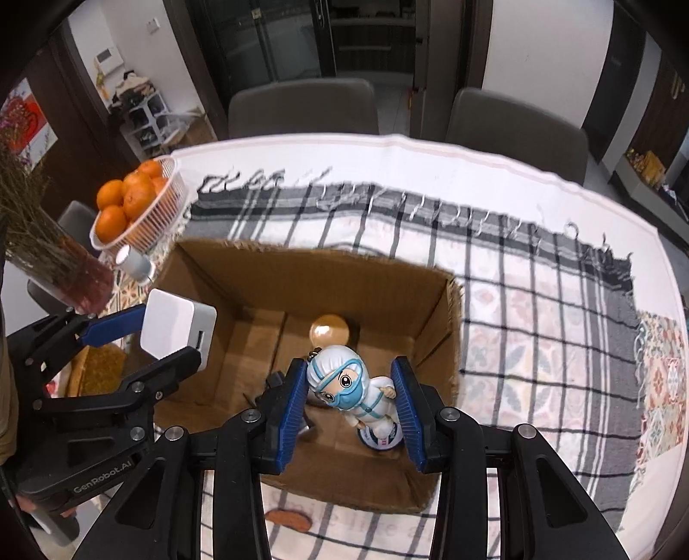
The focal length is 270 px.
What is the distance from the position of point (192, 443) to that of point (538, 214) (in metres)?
0.520

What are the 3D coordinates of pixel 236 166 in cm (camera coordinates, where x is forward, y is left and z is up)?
(47.8, 23.6, 27.5)

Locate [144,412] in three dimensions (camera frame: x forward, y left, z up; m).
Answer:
(0.085, 0.093, -0.053)

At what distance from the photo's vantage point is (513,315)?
11.55 inches

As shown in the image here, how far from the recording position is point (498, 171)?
1.353ft

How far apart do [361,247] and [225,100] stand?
5.550 ft

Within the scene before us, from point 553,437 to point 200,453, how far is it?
0.362 m

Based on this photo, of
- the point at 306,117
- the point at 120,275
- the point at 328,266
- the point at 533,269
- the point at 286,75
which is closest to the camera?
the point at 328,266

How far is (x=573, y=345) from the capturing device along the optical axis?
0.264 metres

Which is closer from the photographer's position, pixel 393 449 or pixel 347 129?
pixel 393 449

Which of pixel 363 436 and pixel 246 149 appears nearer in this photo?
pixel 363 436

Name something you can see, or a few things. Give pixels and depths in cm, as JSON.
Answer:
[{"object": "plaid-clothed table", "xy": [538, 302], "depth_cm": 29.6}]

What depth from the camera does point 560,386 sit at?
245 millimetres

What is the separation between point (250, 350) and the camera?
29.4cm

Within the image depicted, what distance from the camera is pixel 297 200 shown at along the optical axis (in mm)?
407

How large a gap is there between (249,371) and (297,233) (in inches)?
8.03

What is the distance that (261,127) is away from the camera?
51.7cm

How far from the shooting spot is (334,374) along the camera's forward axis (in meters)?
0.106
